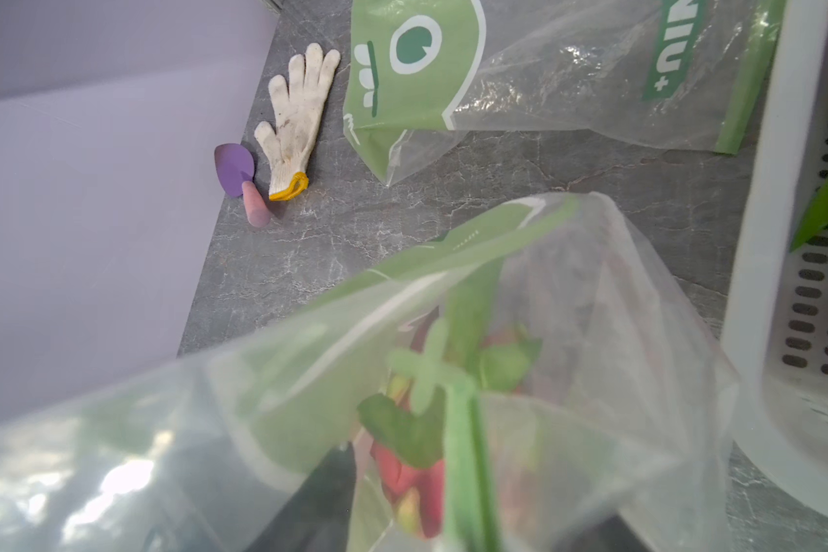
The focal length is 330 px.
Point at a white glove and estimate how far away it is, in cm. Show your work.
Location: (287, 143)
Opposite edges: (270, 200), (310, 44)
Size in the image = √((310 - 270)² + (200 - 44)²) = 161 px
Physical size ≈ 22.2 cm
Distance from the camera = focal length · physical size / size in the image = 330 · 22.2 / 161 = 45.5 cm
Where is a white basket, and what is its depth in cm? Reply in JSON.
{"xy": [786, 314], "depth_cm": 19.4}
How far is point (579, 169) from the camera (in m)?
0.266
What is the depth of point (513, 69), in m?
0.212
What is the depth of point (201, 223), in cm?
53.7
